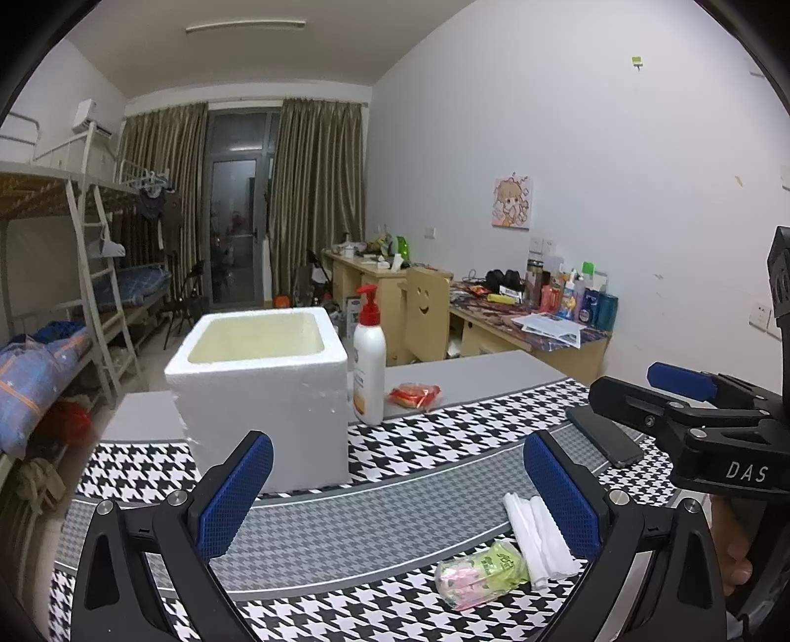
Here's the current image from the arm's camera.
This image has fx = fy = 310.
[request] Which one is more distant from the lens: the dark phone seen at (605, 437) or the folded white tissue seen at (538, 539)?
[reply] My answer is the dark phone.
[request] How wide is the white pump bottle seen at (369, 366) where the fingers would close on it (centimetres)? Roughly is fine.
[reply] I'd put it at 4cm.
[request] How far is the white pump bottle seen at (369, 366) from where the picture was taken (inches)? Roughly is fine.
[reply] Estimated at 16in.
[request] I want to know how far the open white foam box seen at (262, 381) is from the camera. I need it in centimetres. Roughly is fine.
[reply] Close to 24cm.
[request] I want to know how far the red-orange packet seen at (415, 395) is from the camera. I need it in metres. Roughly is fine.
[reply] 0.48m, roughly.
